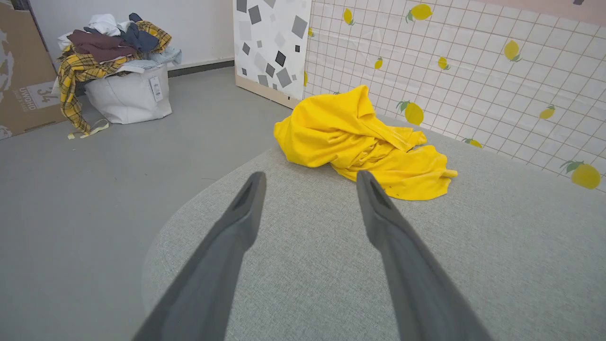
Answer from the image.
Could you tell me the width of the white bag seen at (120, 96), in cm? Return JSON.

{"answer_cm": 21.9}

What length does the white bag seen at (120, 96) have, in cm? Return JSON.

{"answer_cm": 33.3}

